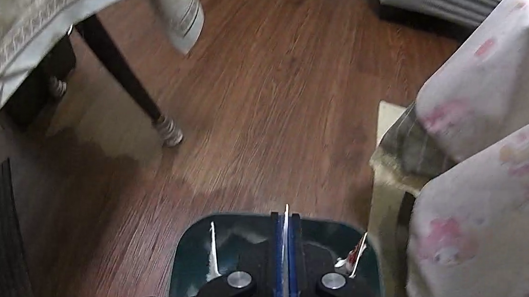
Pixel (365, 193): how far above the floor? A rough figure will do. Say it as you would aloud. Zero millimetres.
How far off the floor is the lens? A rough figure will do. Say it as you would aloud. Five hundred ninety millimetres.
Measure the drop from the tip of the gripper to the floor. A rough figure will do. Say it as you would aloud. Four hundred sixty-two millimetres.
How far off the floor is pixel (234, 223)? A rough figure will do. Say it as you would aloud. Two hundred seventy-three millimetres.
